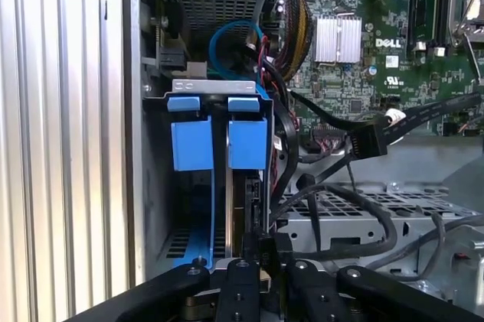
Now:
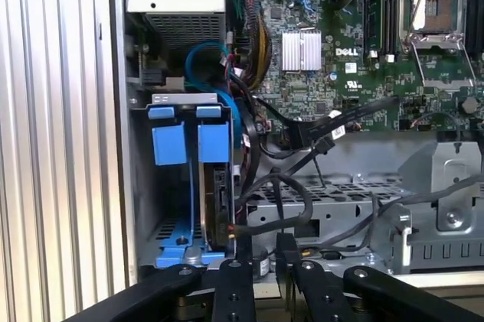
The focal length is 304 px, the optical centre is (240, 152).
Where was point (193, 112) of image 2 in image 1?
[222, 104]
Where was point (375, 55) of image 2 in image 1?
[423, 47]
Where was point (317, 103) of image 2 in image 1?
[352, 101]
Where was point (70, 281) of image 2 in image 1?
[62, 294]
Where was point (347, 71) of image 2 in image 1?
[387, 65]
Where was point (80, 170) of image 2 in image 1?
[77, 169]
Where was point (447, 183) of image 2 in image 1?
out of view
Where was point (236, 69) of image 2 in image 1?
[267, 57]
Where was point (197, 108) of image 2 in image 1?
[229, 99]
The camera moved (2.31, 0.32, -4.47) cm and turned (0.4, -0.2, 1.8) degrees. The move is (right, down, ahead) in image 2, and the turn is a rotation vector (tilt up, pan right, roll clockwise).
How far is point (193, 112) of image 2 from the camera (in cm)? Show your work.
Match in image 1: (222, 104)
Lens distortion: small
Corrected for the turn = (222, 104) rotated by (-0.4, 0.2, -1.8) degrees = (222, 107)
Parallax in x = 222 - 193 = 29 px
Pixels from centre = 222 - 240 = -18 px
Depth = (focal length * move right - pixels from centre * move ahead) / parallax = (304 * 2.31 - (-18) * (-4.47)) / 29 = (702.24 - 80.46) / 29 = 621.78 / 29 = 21.4 cm
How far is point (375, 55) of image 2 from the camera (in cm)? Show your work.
Match in image 1: (423, 47)
Lens distortion: small
Corrected for the turn = (423, 47) rotated by (-0.4, 0.2, -1.8) degrees = (421, 43)
Parallax in x = 421 - 375 = 46 px
Pixels from centre = 421 - 240 = 181 px
Depth = (focal length * move right - pixels from centre * move ahead) / parallax = (304 * 2.31 - 181 * (-4.47)) / 46 = (702.24 - (-809.07)) / 46 = 1511.31 / 46 = 32.9 cm
